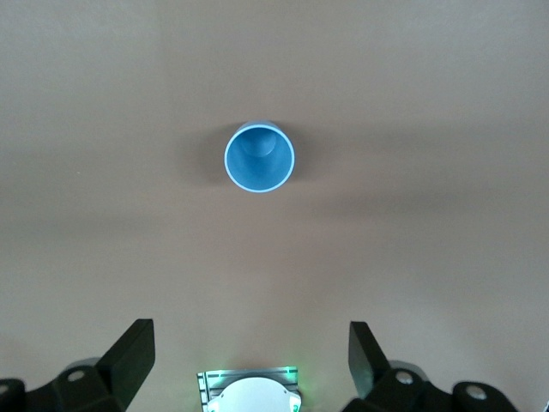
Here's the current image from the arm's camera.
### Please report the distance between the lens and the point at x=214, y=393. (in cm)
about 67 cm

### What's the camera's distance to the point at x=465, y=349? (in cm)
about 66 cm

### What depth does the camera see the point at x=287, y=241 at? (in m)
about 0.54 m

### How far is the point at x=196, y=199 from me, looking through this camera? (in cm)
about 50 cm

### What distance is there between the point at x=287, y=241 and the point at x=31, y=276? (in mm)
about 420 mm

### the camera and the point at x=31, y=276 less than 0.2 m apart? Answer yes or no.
no

